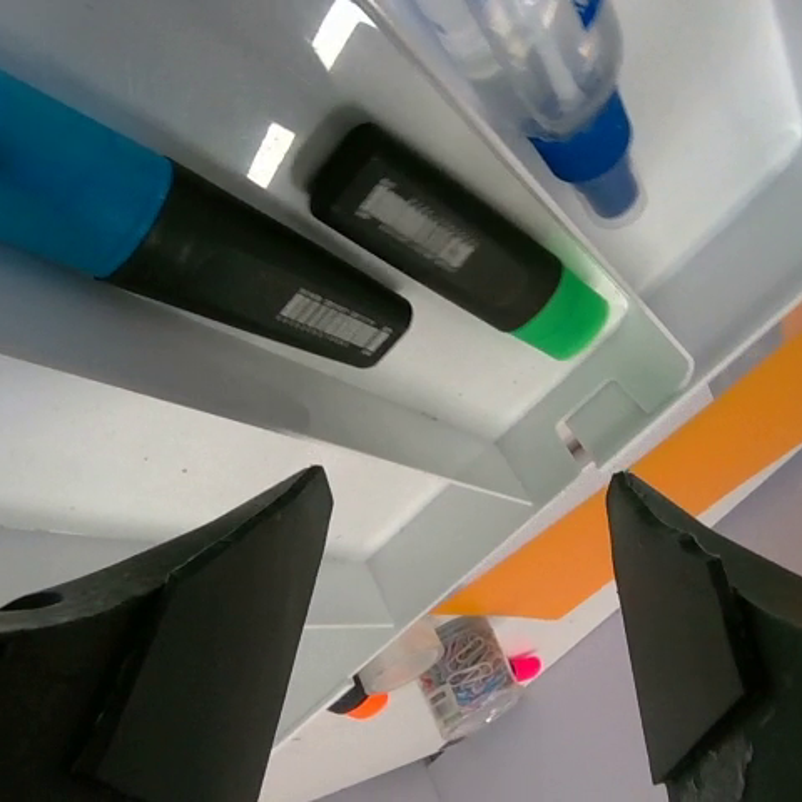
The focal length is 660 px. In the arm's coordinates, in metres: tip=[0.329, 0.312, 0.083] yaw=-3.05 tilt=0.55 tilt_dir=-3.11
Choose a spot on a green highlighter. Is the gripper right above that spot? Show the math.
Green highlighter: pixel (461, 251)
Where the gripper would land: (377, 347)
Offset right in the picture ≈ 0.023 m
Offset up in the picture ≈ 0.026 m
Picture right, in the arm's axes = (cos(yaw), sin(yaw)) = (cos(-3.05), sin(-3.05)) = (-0.996, -0.091)
Picture up, in the arm's axes = (-sin(yaw), cos(yaw)) = (0.091, -0.996)
Move = offset right * picture right + offset up * picture up = 0.023 * (-0.996, -0.091) + 0.026 * (0.091, -0.996) = (-0.021, -0.028) m
Goal = tip + move = (0.329, 0.312) + (-0.021, -0.028) = (0.308, 0.284) m
Distance to move = sqrt((-0.021)^2 + (-0.028)^2) = 0.035 m
Lined up (within 0.02 m)? 0.035 >= 0.02, so no
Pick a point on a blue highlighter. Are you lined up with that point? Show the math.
Blue highlighter: pixel (60, 184)
Where the gripper would land: (377, 347)
Offset right in the picture ≈ -0.048 m
Offset up in the picture ≈ 0.066 m
Picture right, in the arm's axes = (cos(yaw), sin(yaw)) = (cos(-3.05), sin(-3.05)) = (-0.996, -0.091)
Picture up, in the arm's axes = (-sin(yaw), cos(yaw)) = (0.091, -0.996)
Move = offset right * picture right + offset up * picture up = -0.048 * (-0.996, -0.091) + 0.066 * (0.091, -0.996) = (0.054, -0.061) m
Goal = tip + move = (0.329, 0.312) + (0.054, -0.061) = (0.383, 0.251) m
Distance to move = sqrt(0.054^2 + (-0.061)^2) = 0.081 m
Lined up (within 0.02 m)? 0.081 >= 0.02, so no
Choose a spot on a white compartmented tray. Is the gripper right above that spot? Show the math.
White compartmented tray: pixel (746, 201)
Where the gripper would land: (377, 347)
Offset right in the picture ≈ 0.145 m
Offset up in the picture ≈ -0.009 m, after correcting for the viewing angle (in raw pixels, the point is above the landing spot)
Picture right, in the arm's axes = (cos(yaw), sin(yaw)) = (cos(-3.05), sin(-3.05)) = (-0.996, -0.091)
Picture up, in the arm's axes = (-sin(yaw), cos(yaw)) = (0.091, -0.996)
Move = offset right * picture right + offset up * picture up = 0.145 * (-0.996, -0.091) + (-0.009) * (0.091, -0.996) = (-0.145, -0.004) m
Goal = tip + move = (0.329, 0.312) + (-0.145, -0.004) = (0.184, 0.308) m
Distance to move = sqrt((-0.145)^2 + (-0.004)^2) = 0.145 m
Lined up (within 0.02 m)? 0.145 >= 0.02, so no
